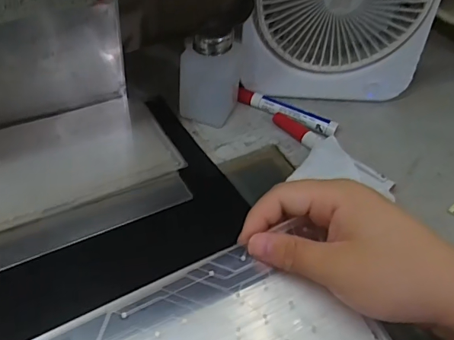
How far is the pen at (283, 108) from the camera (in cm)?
49.0
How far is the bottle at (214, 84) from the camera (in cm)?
46.2
